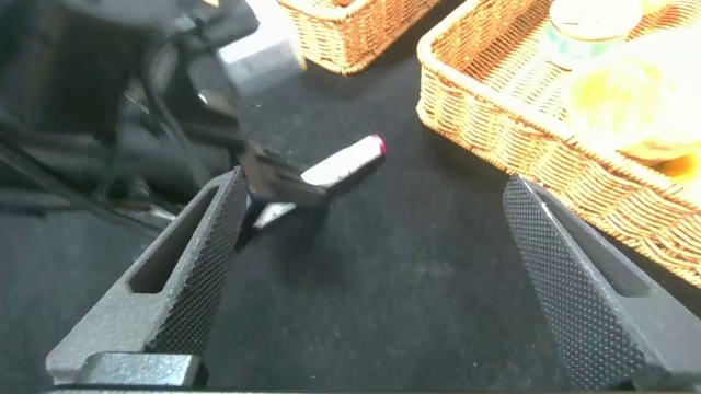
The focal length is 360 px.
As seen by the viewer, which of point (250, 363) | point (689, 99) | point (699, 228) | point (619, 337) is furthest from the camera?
point (250, 363)

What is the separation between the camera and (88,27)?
13.3cm

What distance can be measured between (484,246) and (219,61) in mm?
206

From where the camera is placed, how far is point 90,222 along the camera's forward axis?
0.32 metres

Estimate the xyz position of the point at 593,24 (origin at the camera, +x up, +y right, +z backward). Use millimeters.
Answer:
(139, 193, -277)

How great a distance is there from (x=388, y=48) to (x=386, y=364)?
30.5cm

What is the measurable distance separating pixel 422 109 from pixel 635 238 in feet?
0.60

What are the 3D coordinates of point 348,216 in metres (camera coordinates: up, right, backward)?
(-0.012, 0.001, -0.282)

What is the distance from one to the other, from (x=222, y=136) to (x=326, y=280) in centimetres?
12.5

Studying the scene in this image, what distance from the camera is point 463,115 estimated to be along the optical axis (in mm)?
271

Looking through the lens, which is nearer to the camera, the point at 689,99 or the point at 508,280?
the point at 689,99

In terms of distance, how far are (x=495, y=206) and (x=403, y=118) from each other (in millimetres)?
114

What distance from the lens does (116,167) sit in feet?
0.55

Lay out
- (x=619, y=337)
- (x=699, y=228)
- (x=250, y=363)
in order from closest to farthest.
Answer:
(x=619, y=337) → (x=699, y=228) → (x=250, y=363)

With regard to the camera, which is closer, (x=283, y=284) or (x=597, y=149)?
(x=597, y=149)

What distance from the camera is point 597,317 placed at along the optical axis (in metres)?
0.07

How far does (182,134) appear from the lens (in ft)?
0.59

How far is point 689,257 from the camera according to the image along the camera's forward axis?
0.21 metres

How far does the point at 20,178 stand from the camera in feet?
0.49

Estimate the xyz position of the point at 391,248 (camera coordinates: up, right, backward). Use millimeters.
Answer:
(-35, 32, -263)

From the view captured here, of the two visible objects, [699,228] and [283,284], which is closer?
[699,228]

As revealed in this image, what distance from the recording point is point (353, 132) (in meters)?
0.32

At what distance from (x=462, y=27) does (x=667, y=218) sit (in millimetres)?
197
